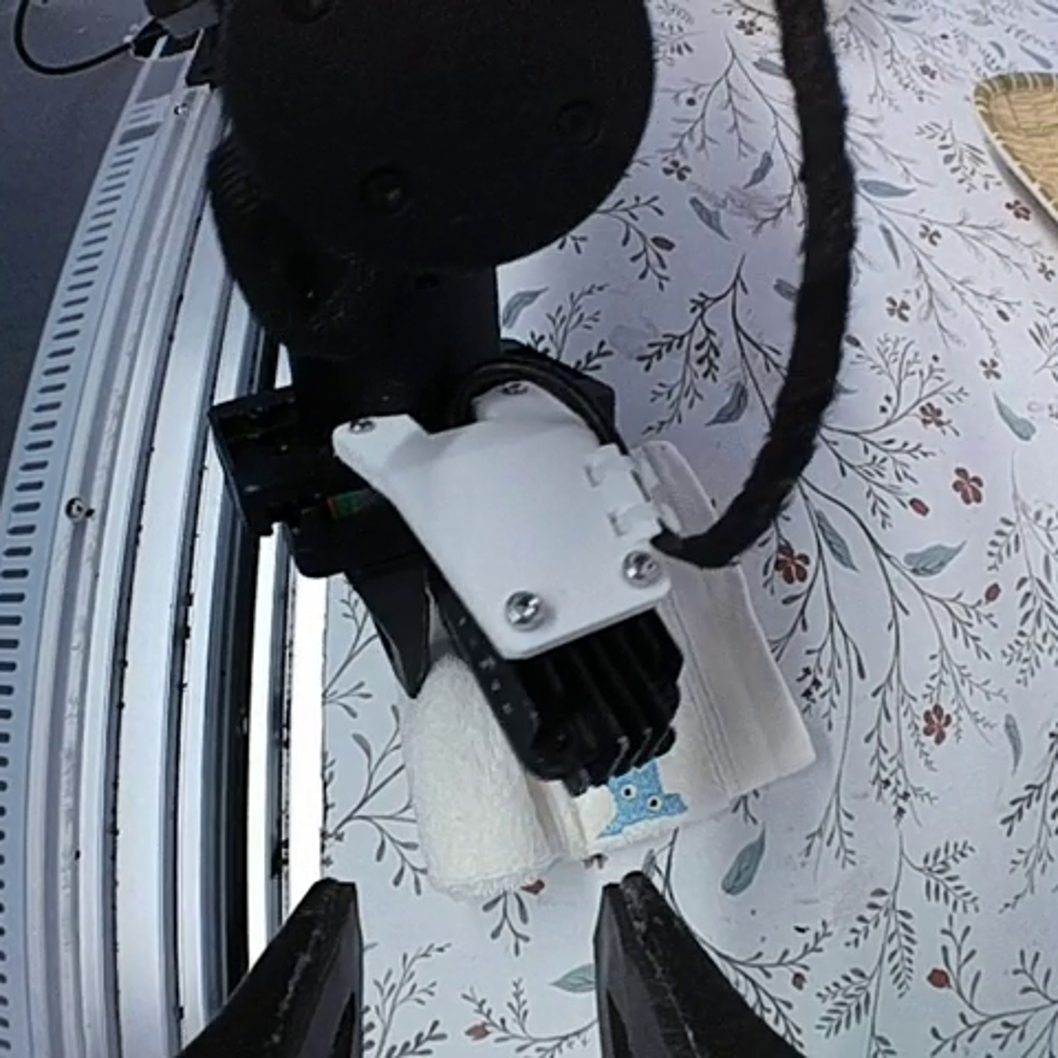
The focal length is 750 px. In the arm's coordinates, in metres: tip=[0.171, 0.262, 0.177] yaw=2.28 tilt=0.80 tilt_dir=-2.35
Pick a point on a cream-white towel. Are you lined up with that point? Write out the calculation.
Cream-white towel: at (497, 825)
Where the gripper would land if lowered straight down: (518, 845)
Offset right in the picture ~ -0.007 m
Offset up in the picture ~ 0.006 m
Picture right, in the arm's axes = (cos(yaw), sin(yaw)) = (cos(2.28), sin(2.28)) = (-0.651, 0.759)
Picture up, in the arm's axes = (-sin(yaw), cos(yaw)) = (-0.759, -0.651)
Move = offset right * picture right + offset up * picture up = -0.007 * (-0.651, 0.759) + 0.006 * (-0.759, -0.651) = (0.000, -0.009) m
New position = tip + move = (0.171, 0.262) + (0.000, -0.009) = (0.171, 0.253) m
Distance to move = sqrt(0.000**2 + (-0.009)**2) = 0.009 m
Lined up (within 0.02 m)? 0.009 < 0.02, so yes
